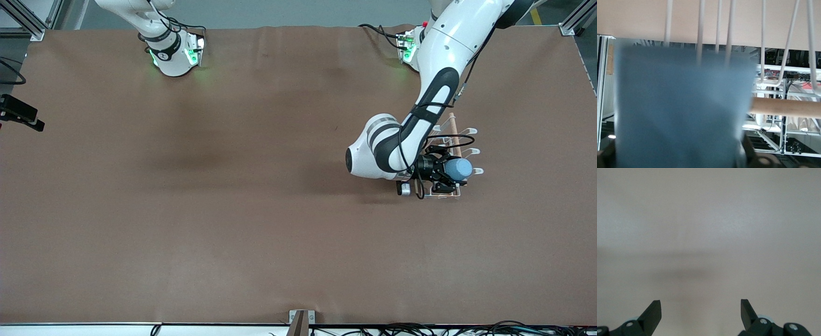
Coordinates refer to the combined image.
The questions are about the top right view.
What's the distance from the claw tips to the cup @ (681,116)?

About 0.085 m straight-line.

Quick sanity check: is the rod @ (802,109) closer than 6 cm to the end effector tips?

no

